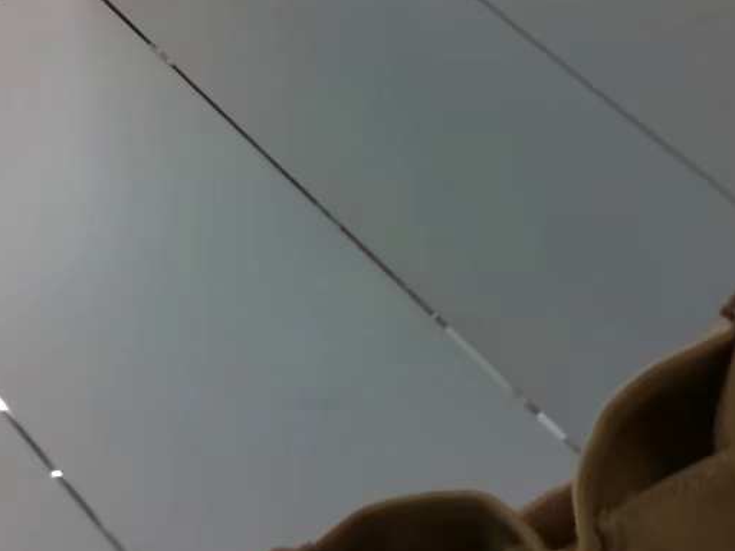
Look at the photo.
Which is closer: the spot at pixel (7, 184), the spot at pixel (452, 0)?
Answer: The spot at pixel (452, 0).
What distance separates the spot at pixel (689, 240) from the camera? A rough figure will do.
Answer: Approximately 62 cm.
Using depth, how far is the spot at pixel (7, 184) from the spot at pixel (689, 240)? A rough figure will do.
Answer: Approximately 68 cm.
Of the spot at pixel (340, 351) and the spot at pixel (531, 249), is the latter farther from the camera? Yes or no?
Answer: No.
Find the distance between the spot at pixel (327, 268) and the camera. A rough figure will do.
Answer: Approximately 94 cm.
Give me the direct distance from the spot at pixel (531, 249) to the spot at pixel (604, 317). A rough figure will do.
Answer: Approximately 8 cm.
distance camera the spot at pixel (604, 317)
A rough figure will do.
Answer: Approximately 72 cm.
